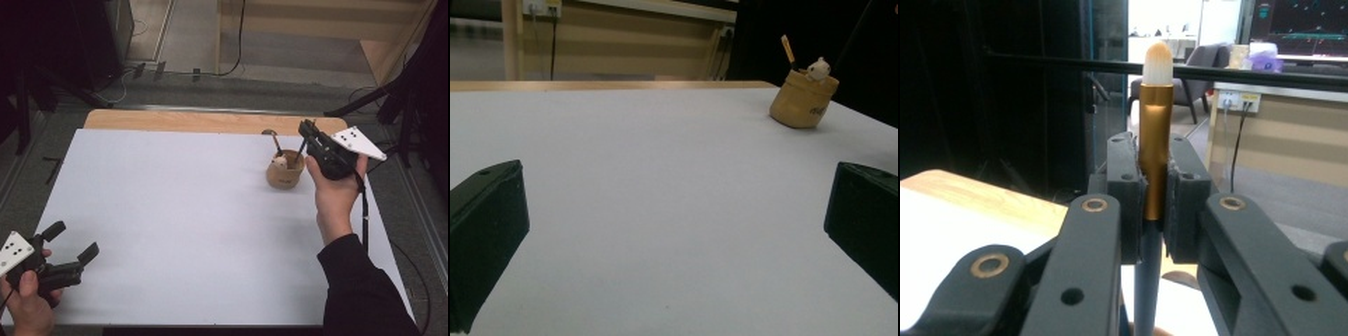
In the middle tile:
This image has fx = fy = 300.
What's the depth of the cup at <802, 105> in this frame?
45.2 cm
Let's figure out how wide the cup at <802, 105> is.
7.3 cm
